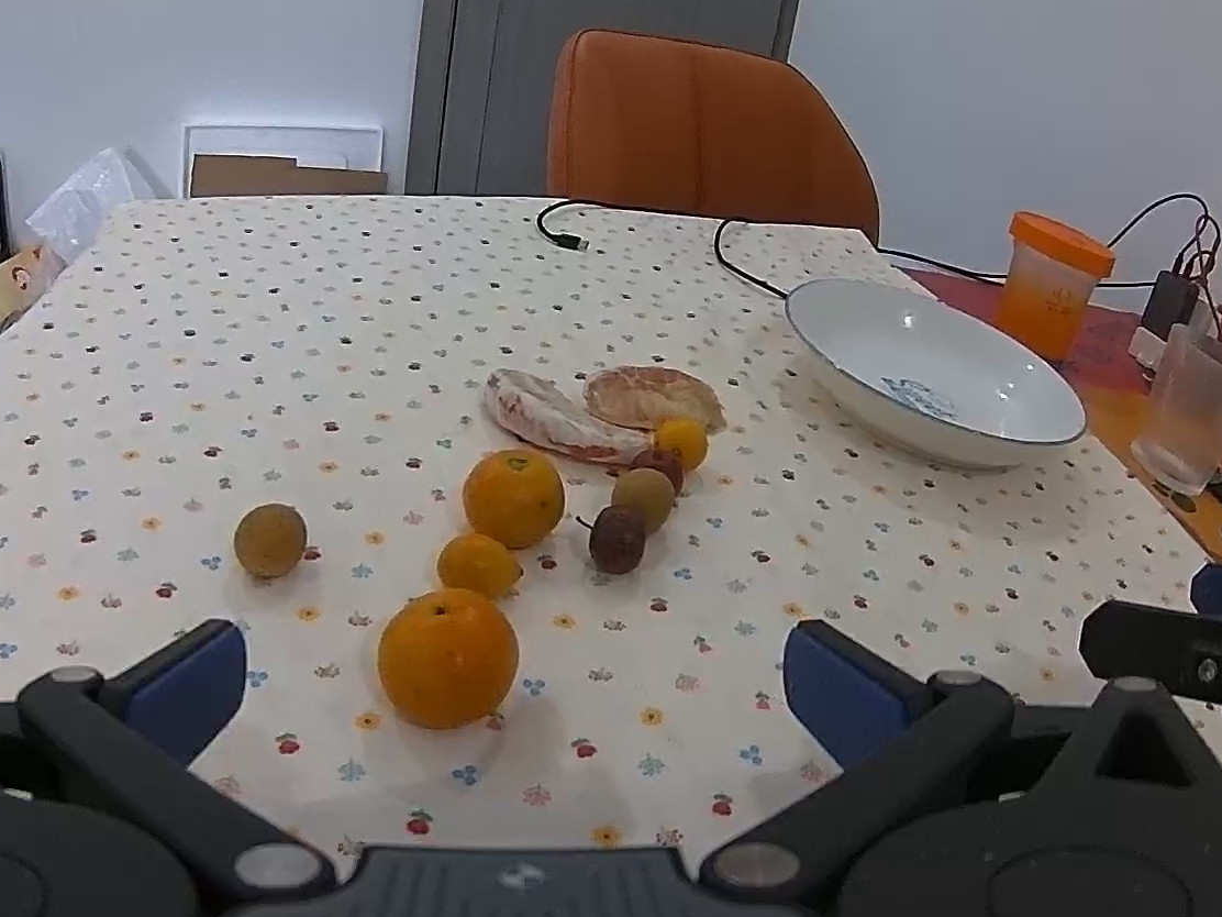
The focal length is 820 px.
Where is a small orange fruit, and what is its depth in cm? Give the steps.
Pixel: (475, 564)
Edge pixels: (440, 554), (520, 575)
Size in pixels = sqrt((520 - 440)^2 + (575 - 554)^2) = 83 px
Actual size ≈ 2.9 cm
Depth = focal length * actual size / size in pixels = 820 * 2.9 / 83 = 28.7 cm
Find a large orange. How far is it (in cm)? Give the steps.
Pixel: (451, 659)
Edge pixels: (381, 681), (514, 636)
Size in pixels = sqrt((514 - 381)^2 + (681 - 636)^2) = 140 px
Actual size ≈ 4.2 cm
Depth = focal length * actual size / size in pixels = 820 * 4.2 / 140 = 24.6 cm
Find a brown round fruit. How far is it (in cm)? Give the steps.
Pixel: (615, 540)
Edge pixels: (617, 506), (617, 574)
Size in pixels = 574 - 506 = 68 px
Actual size ≈ 2.6 cm
Depth = focal length * actual size / size in pixels = 820 * 2.6 / 68 = 31.4 cm
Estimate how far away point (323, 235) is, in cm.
58.2
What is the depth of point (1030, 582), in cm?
33.4
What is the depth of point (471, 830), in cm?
21.0
